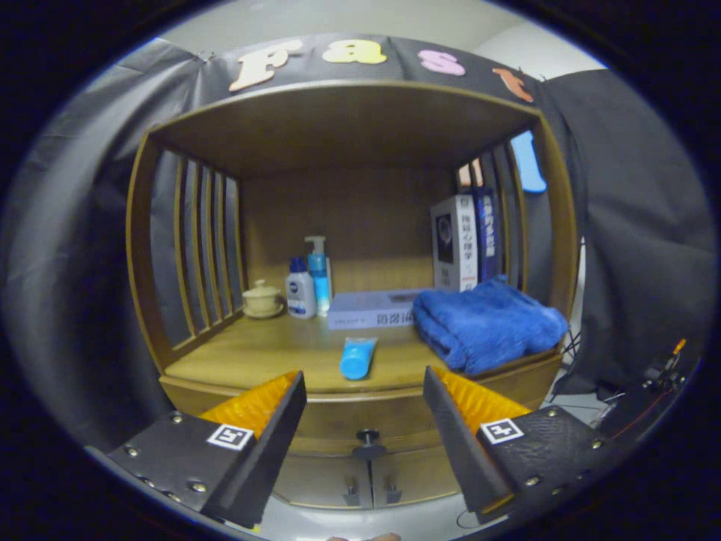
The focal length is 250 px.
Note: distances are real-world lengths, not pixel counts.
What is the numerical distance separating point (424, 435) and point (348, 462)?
4.08 inches

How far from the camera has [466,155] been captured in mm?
442

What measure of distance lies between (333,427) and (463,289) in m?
0.329

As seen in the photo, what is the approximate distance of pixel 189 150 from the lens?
297 millimetres

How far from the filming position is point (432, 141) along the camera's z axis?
386mm

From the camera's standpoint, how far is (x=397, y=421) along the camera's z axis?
0.715ft

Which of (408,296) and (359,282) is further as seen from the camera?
(359,282)

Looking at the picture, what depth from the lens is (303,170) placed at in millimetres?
534

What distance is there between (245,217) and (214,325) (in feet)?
1.007

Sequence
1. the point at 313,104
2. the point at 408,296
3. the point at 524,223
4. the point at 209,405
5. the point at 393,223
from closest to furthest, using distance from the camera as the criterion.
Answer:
the point at 209,405, the point at 313,104, the point at 524,223, the point at 408,296, the point at 393,223

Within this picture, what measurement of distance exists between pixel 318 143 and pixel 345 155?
0.280 ft

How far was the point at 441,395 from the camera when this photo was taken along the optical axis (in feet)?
0.341

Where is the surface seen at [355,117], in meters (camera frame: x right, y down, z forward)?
(-0.009, -0.261, 0.298)

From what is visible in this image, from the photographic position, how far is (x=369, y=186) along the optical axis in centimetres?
55.5

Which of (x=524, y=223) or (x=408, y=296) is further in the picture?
(x=408, y=296)

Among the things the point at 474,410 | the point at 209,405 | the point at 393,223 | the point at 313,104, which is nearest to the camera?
the point at 474,410

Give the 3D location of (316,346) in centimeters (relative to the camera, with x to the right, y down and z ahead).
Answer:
(-6.5, 12.7, 34.4)

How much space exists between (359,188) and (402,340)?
404mm

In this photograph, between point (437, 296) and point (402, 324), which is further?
point (402, 324)

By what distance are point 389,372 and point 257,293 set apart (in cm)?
33.3

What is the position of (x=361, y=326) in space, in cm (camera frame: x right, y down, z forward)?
(0.2, 10.9, 41.1)

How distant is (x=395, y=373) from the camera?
25.4 centimetres

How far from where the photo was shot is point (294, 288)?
1.543 feet
